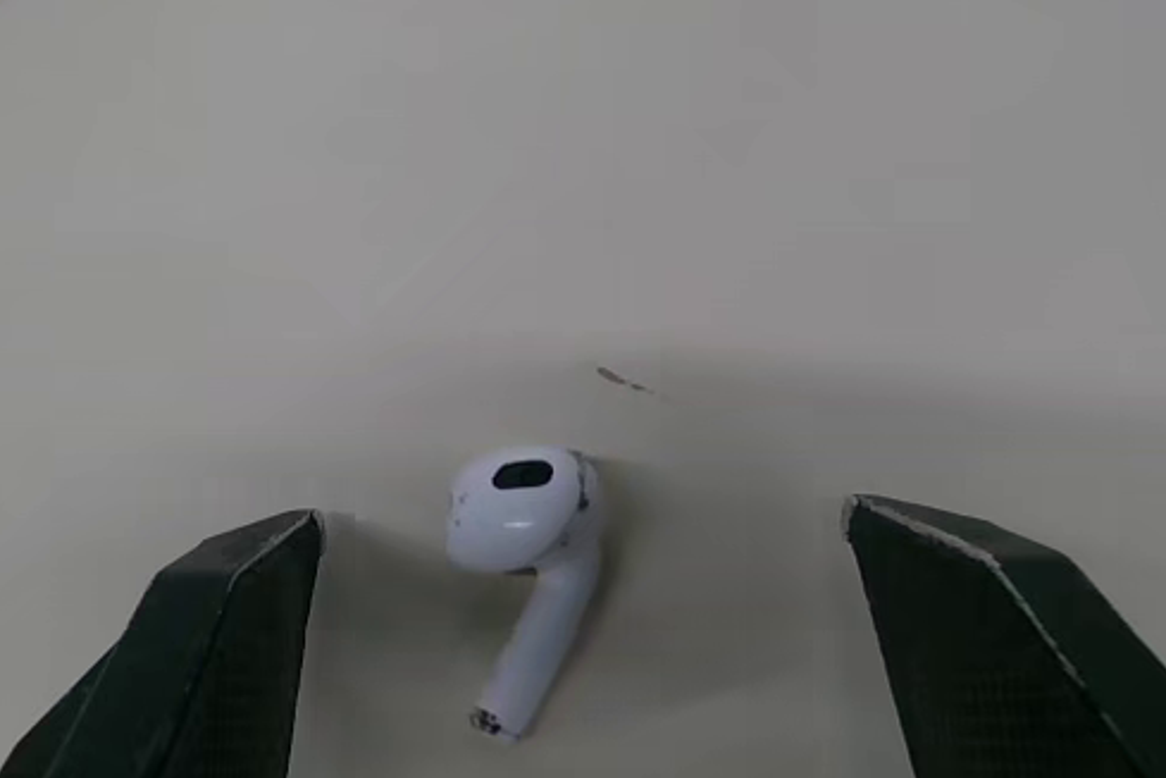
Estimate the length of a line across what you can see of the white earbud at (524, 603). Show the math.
Actual size ≈ 3.1 cm
Edge pixels: (524, 449), (524, 733)
Size in the image = 733 - 449 = 284 px
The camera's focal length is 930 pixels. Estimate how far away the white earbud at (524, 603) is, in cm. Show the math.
Depth = focal length * actual size / size in the image = 930 * 3.1 / 284 = 10.2 cm
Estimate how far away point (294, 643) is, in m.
0.093
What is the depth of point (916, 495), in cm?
10.9
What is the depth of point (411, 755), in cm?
10.1
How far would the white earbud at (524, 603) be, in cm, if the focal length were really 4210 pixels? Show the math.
Depth = focal length * actual size / size in the image = 4210 * 3.1 / 284 = 46.0 cm
